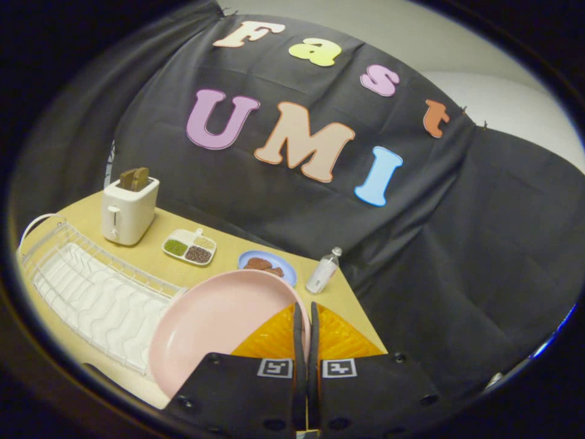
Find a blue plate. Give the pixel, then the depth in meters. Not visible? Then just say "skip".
(267, 265), 0.675 m
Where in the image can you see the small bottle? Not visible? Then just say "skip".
(323, 271)
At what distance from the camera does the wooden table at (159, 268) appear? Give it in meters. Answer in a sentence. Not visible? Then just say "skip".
The wooden table at (159, 268) is at a depth of 0.458 m.
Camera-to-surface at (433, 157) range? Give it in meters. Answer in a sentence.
The surface at (433, 157) lies at roughly 0.868 m from the camera.
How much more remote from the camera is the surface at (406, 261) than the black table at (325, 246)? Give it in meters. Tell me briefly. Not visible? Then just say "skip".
skip
